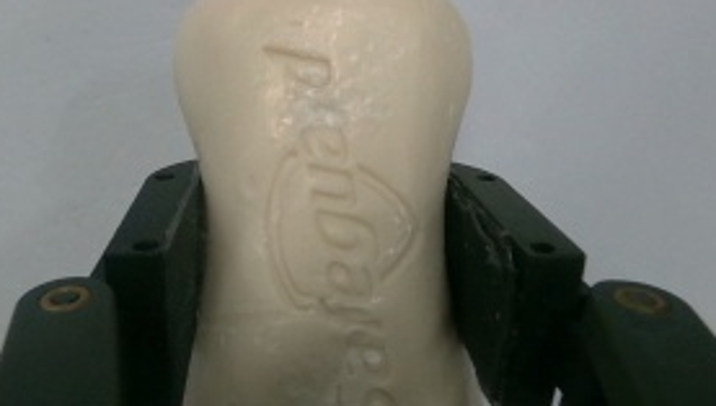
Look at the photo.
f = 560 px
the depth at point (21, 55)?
Its depth is about 5 inches.

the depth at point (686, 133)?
Its depth is about 6 inches.

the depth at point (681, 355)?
Its depth is about 3 inches.

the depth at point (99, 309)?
Its depth is about 3 inches.

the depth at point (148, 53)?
Its depth is about 5 inches.

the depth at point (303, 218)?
Its depth is about 3 inches.

